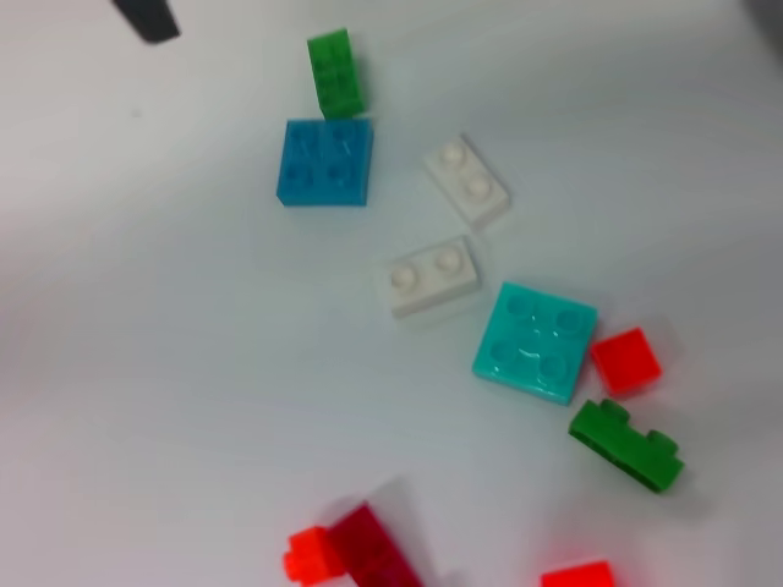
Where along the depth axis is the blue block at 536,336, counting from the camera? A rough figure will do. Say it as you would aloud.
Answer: twenty-three centimetres
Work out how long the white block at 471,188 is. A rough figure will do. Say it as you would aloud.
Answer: three centimetres
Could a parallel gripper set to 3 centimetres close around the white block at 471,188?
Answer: yes
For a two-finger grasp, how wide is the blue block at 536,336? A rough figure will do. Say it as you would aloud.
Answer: three centimetres
